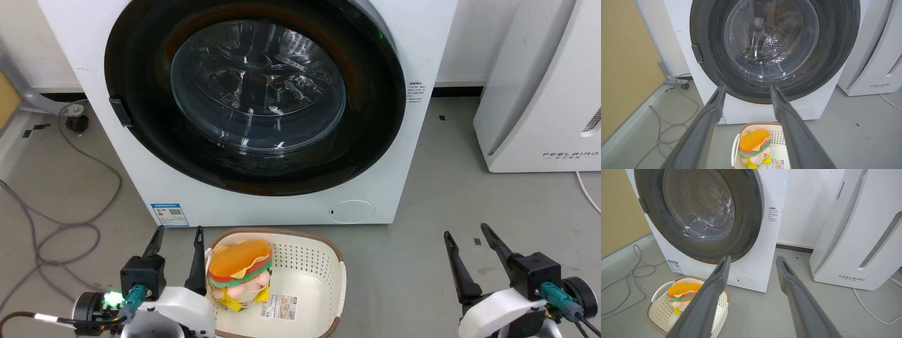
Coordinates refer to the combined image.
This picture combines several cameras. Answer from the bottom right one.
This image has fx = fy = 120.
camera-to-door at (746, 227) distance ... 38.0 cm
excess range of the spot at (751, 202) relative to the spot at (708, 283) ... 24.8 cm
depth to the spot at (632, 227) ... 92.8 cm
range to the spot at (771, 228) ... 41.4 cm
